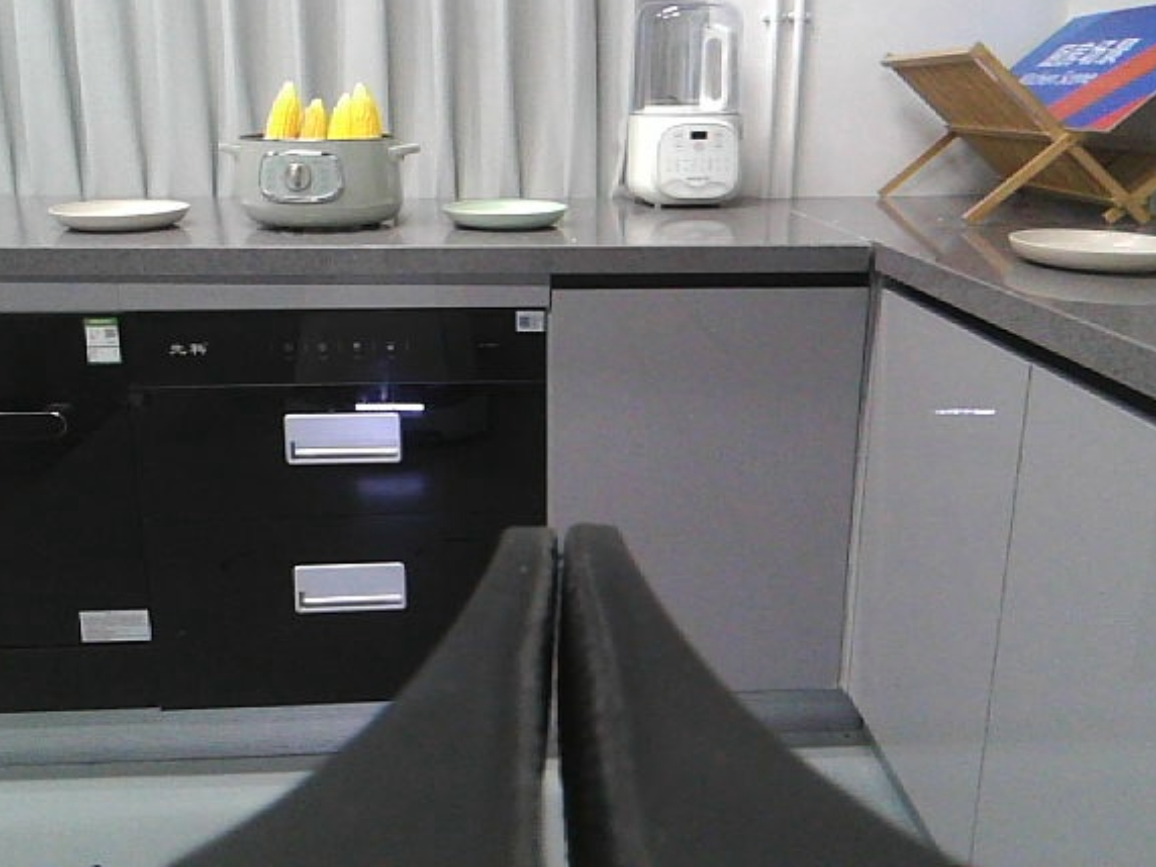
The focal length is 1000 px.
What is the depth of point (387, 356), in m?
1.416
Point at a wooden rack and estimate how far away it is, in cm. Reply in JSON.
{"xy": [983, 108], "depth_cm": 168.5}
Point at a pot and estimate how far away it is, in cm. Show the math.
Position in the image: (292, 180)
Edges: (235, 181), (399, 181)
Apparent size = 399 - 235 = 164 px
True size: about 23.8 cm
Depth = focal length * true size / apparent size = 1000 * 23.8 / 164 = 145.1 cm
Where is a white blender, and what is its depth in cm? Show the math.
Position in the image: (682, 124)
Edges: (681, 203), (688, 1)
Apparent size = sqrt((688 - 681)^2 + (203 - 1)^2) = 202 px
True size: about 35.8 cm
Depth = focal length * true size / apparent size = 1000 * 35.8 / 202 = 177.2 cm
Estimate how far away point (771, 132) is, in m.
1.976
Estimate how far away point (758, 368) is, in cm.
144.5
